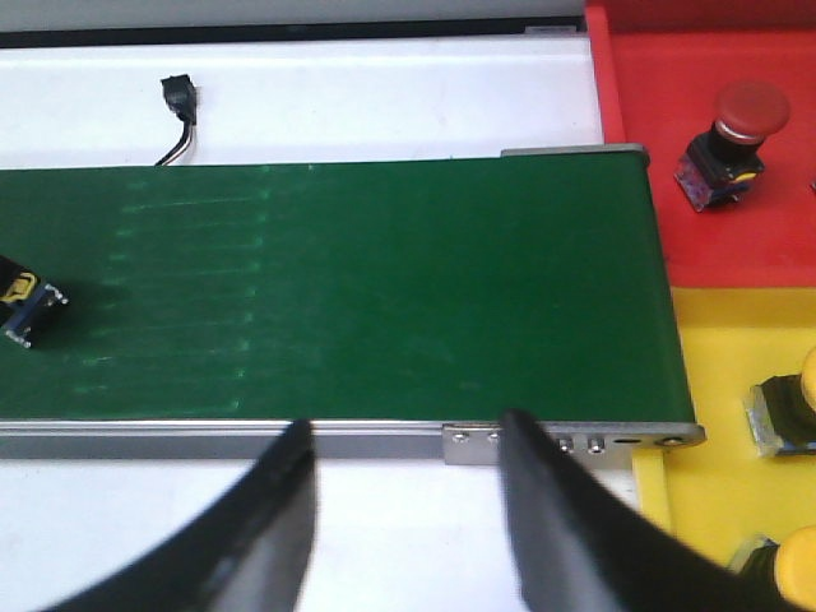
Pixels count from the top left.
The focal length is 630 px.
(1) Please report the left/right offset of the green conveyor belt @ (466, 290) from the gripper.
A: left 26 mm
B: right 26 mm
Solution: B: right 26 mm
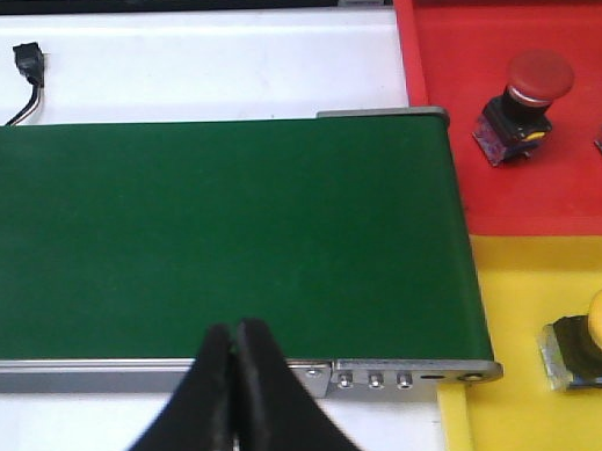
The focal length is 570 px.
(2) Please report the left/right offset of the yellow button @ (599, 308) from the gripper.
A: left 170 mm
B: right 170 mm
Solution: B: right 170 mm
